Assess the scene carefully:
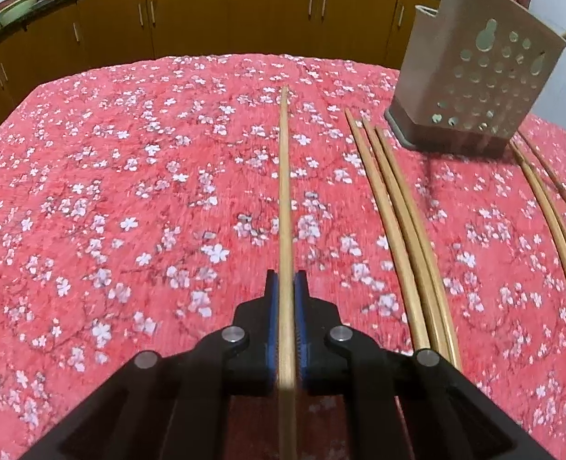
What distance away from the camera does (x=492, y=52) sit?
0.122 meters

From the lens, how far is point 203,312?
0.122 meters

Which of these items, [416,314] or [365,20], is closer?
[416,314]

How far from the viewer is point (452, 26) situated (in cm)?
11.5

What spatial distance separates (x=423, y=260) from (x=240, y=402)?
11.4 centimetres

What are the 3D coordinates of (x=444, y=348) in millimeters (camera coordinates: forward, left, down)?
(111, -77, 58)

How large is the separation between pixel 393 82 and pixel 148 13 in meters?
1.228

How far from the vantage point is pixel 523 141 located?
24.3 centimetres

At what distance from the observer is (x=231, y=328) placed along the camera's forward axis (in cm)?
7.7

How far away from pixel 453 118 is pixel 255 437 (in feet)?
0.784

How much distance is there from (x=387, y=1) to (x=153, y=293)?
56.07 inches

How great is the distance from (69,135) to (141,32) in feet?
3.925

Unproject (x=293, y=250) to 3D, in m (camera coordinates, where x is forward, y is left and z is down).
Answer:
(0.144, -0.006, 0.011)

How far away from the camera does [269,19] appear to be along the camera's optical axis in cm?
98.6

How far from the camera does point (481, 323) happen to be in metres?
0.122

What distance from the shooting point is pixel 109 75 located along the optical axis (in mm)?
254

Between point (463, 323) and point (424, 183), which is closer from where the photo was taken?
point (463, 323)

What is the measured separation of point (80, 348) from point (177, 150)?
143mm

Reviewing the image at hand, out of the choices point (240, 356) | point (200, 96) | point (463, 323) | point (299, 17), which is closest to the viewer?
point (240, 356)

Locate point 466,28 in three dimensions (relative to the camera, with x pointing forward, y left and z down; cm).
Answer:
(11.1, -11.4, -12.2)

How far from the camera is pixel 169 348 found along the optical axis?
0.110 m

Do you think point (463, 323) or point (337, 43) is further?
point (337, 43)

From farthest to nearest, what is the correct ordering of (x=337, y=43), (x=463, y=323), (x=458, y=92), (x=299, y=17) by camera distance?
(x=337, y=43)
(x=299, y=17)
(x=458, y=92)
(x=463, y=323)
